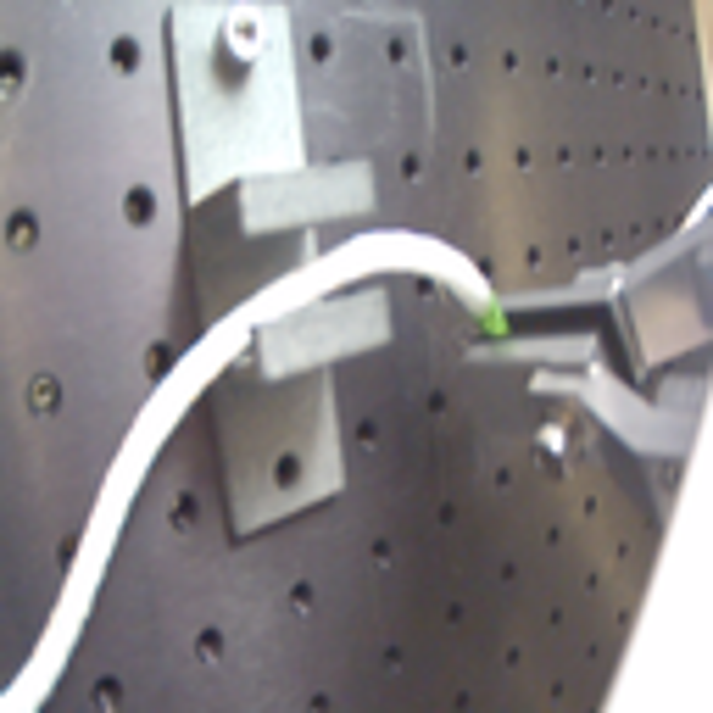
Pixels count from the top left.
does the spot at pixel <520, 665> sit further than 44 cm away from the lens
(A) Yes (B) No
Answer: B
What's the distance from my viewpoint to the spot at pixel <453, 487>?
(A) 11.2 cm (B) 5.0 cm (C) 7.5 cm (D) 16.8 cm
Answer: D
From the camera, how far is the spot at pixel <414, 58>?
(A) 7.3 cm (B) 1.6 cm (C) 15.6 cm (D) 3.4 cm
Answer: C
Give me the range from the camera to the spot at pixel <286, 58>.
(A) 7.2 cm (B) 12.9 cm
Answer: B
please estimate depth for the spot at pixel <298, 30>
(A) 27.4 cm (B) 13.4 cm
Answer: B
